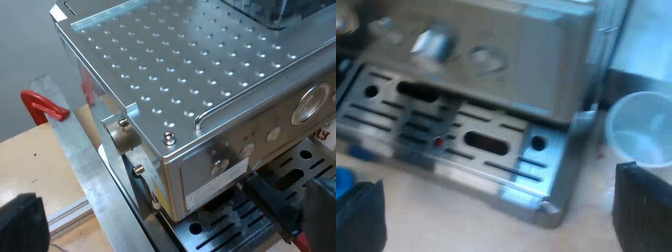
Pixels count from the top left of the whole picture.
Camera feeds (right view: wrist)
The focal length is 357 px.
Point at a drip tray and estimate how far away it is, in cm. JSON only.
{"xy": [490, 146], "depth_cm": 40.8}
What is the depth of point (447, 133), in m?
0.421
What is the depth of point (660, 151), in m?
0.403
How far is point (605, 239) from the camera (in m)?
0.403
